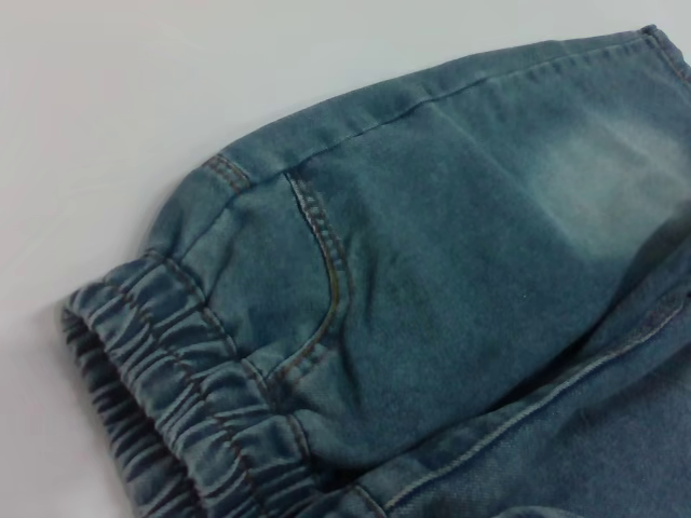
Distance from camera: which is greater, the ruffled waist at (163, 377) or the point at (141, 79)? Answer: point at (141, 79)
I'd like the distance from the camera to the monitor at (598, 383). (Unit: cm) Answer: No monitor in this image
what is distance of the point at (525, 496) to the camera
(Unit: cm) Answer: 28.8
